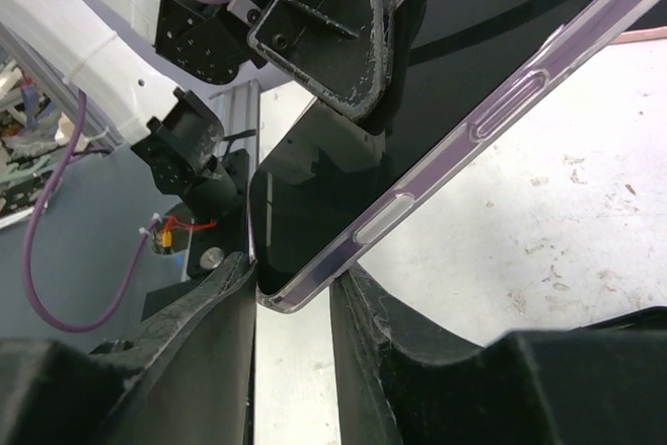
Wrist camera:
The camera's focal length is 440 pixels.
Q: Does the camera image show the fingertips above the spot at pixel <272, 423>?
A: Yes
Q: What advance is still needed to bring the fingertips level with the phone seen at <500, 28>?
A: 0.022 metres
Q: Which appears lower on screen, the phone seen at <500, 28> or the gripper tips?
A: The gripper tips
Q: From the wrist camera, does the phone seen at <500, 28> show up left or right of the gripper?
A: Right
